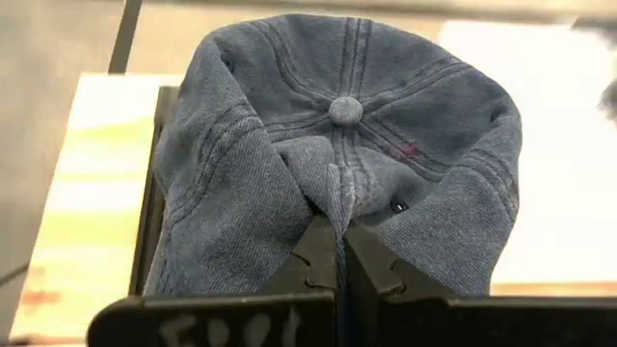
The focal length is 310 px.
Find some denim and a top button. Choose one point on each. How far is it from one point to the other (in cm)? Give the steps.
Denim: pixel (229, 159), depth ≈ 12.0 cm
Top button: pixel (345, 107), depth ≈ 17.9 cm
Offset in the image plane ≈ 6.1 cm
Depth offset = 17.9 - 12.0 = 5.9 cm
Distance = √(offset in the image plane² + depth offset²) = √(6.1² + 5.9²) = 8.5 cm
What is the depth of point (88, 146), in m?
0.40
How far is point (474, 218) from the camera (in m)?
0.11
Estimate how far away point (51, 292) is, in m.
0.34
